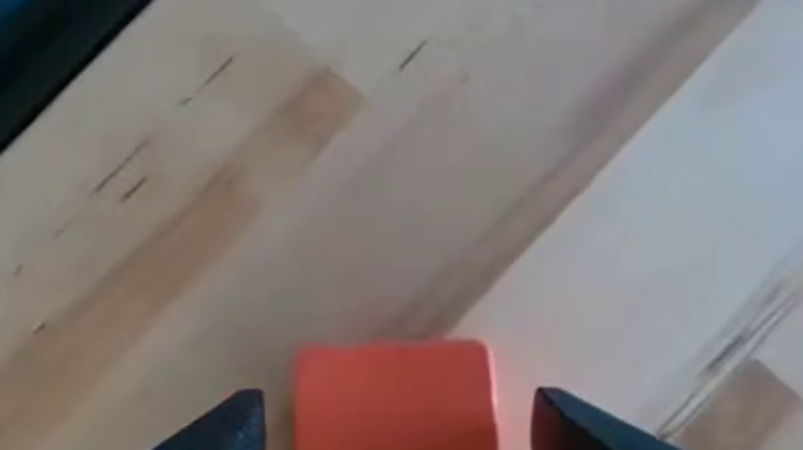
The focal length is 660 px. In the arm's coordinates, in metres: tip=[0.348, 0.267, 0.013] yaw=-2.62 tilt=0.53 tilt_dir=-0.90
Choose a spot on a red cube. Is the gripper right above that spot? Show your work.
Red cube: pixel (396, 440)
Going straight down, the gripper lands at: (405, 416)
Gap right in the picture ≈ -0.001 m
Gap up in the picture ≈ -0.004 m
Picture right, in the arm's axes = (cos(yaw), sin(yaw)) = (cos(-2.62), sin(-2.62)) = (-0.867, -0.498)
Picture up, in the arm's axes = (-sin(yaw), cos(yaw)) = (0.498, -0.867)
Move = gap right × picture right + gap up × picture up = -0.001 × (-0.867, -0.498) + (-0.004) × (0.498, -0.867) = (-0.001, 0.004) m
New position = tip + move = (0.348, 0.267) + (-0.001, 0.004) = (0.347, 0.271) m
Distance to move = √((-0.001)² + 0.004²) = 0.004 m
Lined up (within 0.02 m)? 0.004 < 0.02, so yes
